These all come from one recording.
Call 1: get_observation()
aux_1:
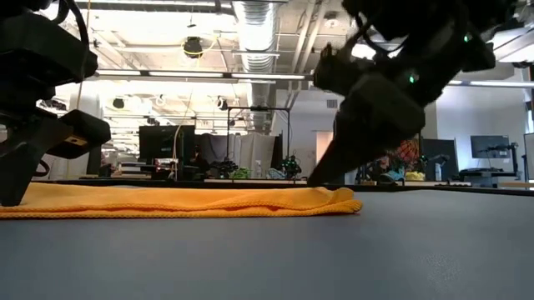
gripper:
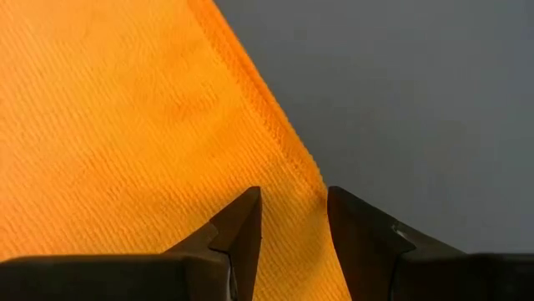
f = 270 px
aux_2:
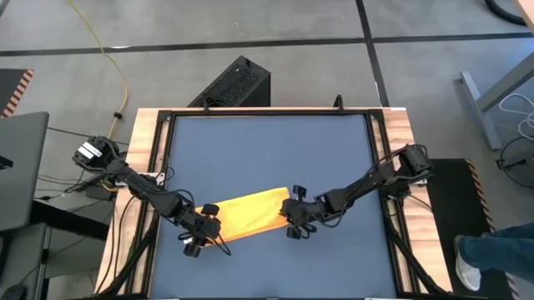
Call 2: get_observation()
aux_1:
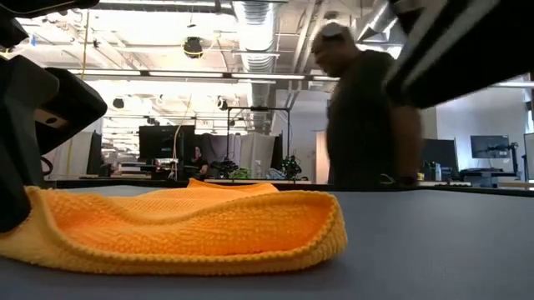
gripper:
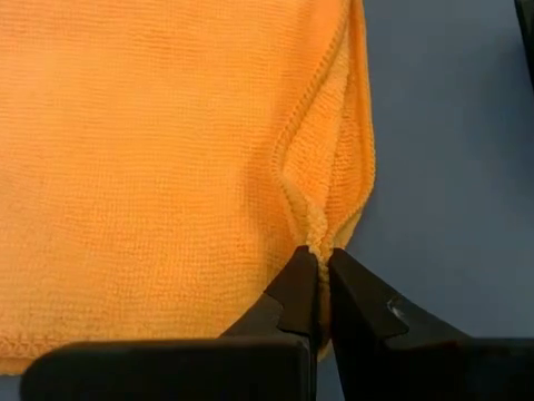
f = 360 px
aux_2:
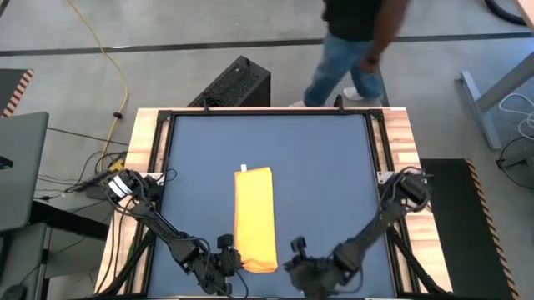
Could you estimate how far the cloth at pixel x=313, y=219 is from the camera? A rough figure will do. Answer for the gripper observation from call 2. 107 mm
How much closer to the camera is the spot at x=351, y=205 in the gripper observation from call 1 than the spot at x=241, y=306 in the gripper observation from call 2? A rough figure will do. 26 mm
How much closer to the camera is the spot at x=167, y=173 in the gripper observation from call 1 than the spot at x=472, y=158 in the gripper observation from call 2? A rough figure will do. 26 mm
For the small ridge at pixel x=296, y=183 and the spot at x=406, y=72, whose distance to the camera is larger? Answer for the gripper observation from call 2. The spot at x=406, y=72
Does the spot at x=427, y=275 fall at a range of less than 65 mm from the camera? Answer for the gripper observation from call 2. No
